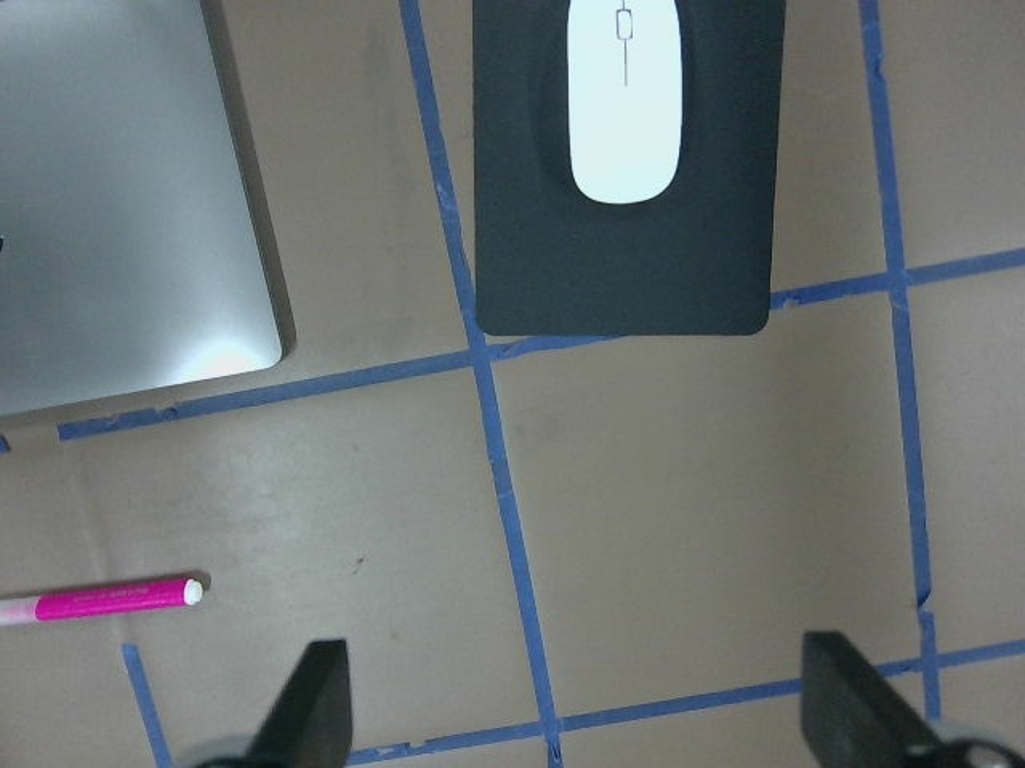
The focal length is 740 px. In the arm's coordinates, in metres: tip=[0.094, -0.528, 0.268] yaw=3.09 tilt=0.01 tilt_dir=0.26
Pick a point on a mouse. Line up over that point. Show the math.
Mouse: at (625, 48)
Where the gripper would land: (541, 429)
Error right in the image ≈ 0.046 m
Error up in the image ≈ 0.202 m
Image right, in the arm's axes = (cos(yaw), sin(yaw)) = (cos(3.09), sin(3.09)) = (-0.999, 0.052)
Image up, in the arm's axes = (-sin(yaw), cos(yaw)) = (-0.052, -0.999)
Move = error right × image right + error up × image up = 0.046 × (-0.999, 0.052) + 0.202 × (-0.052, -0.999) = (-0.056, -0.199) m
New position = tip + move = (0.094, -0.528) + (-0.056, -0.199) = (0.038, -0.727) m
Distance to move = √((-0.056)² + (-0.199)²) = 0.207 m
Lined up already (within 0.02 m)? 0.207 ≥ 0.02, so no
